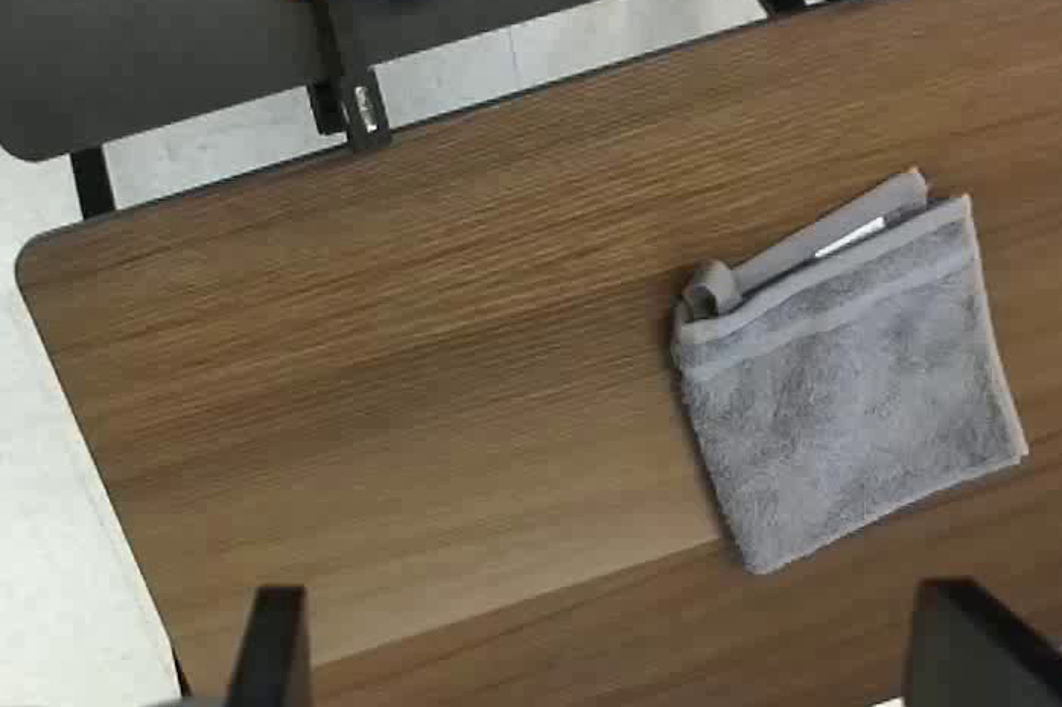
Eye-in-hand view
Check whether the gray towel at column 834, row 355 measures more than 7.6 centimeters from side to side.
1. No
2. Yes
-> 2
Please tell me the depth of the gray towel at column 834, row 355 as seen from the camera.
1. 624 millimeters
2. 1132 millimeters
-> 1
